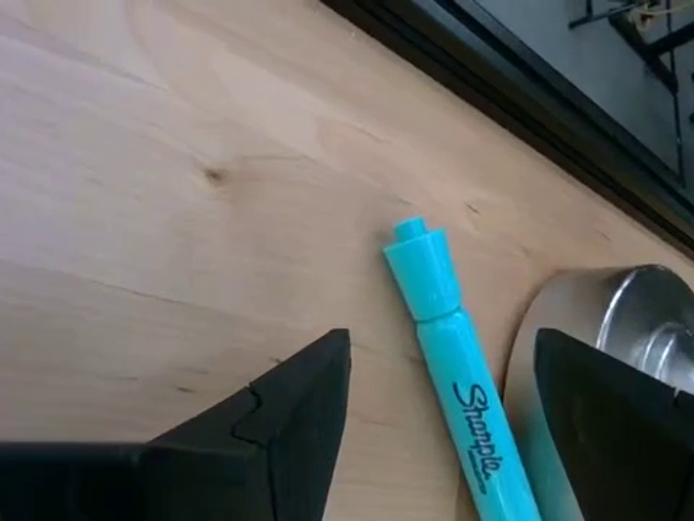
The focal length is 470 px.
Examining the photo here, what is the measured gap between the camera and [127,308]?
0.10 metres

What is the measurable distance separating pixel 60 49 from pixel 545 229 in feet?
0.54

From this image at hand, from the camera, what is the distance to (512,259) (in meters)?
0.17

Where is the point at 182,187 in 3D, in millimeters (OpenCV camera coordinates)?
(-35, -16, 105)

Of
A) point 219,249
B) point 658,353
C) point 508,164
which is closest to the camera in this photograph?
point 219,249

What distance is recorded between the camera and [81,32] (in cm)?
9.9

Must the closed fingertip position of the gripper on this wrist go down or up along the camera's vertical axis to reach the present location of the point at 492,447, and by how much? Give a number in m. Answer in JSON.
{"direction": "down", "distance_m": 0.033}

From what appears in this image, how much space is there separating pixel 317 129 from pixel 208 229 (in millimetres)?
42

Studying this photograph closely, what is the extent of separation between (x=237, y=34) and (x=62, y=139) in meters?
0.05

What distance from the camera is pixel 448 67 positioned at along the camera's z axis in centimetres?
16.0

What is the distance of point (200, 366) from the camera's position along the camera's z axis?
0.332 ft

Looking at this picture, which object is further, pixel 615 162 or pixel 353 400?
pixel 615 162

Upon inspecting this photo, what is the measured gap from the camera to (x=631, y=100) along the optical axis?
2.21 metres

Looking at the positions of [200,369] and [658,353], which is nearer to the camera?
[200,369]

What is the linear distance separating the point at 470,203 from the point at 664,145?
282.5 centimetres

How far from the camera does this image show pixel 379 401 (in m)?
0.12

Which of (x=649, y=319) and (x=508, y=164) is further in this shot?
(x=508, y=164)

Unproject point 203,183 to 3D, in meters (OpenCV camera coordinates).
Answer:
(-0.032, -0.017, 0.108)

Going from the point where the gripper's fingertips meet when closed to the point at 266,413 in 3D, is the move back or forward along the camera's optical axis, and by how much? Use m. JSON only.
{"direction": "back", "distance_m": 0.043}

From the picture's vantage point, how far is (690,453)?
50 mm

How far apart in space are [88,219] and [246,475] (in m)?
0.07

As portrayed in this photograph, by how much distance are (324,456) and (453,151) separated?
0.370 ft

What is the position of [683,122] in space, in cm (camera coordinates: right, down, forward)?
(198.7, -81.8, 259.8)

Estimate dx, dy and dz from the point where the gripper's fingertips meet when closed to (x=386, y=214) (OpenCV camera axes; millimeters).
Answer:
(-7, -33, 29)

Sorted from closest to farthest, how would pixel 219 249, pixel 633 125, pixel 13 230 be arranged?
1. pixel 13 230
2. pixel 219 249
3. pixel 633 125

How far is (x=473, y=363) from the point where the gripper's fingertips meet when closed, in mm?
29

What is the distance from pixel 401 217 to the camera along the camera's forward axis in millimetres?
140
